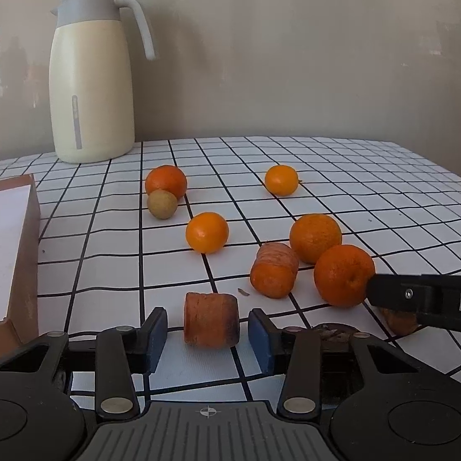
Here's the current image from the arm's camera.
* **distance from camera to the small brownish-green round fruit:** 27 cm.
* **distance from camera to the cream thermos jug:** 36 cm.
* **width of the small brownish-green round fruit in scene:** 3 cm.
